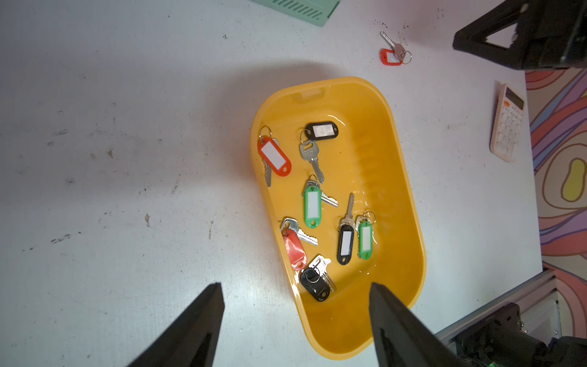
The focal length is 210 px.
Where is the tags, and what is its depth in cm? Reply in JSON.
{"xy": [273, 157], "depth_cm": 23.4}
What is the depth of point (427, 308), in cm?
33.2
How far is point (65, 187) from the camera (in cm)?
16.9
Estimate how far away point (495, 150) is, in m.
0.416
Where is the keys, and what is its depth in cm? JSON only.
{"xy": [313, 160], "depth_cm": 25.5}
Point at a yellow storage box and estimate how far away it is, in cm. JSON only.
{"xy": [393, 159], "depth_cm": 23.7}
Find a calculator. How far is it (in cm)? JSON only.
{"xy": [507, 123], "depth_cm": 42.6}
